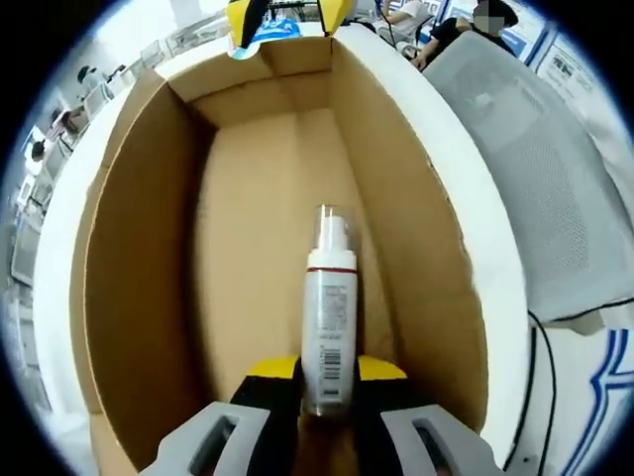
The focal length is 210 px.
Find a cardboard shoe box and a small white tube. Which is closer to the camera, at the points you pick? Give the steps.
Cardboard shoe box: at (225, 153), depth ≈ 16.0 cm
Small white tube: at (329, 337), depth ≈ 10.0 cm
Comparison: 10.0 < 16.0
Answer: small white tube
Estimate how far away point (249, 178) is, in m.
0.153
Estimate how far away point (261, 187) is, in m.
0.151
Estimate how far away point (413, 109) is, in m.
0.192
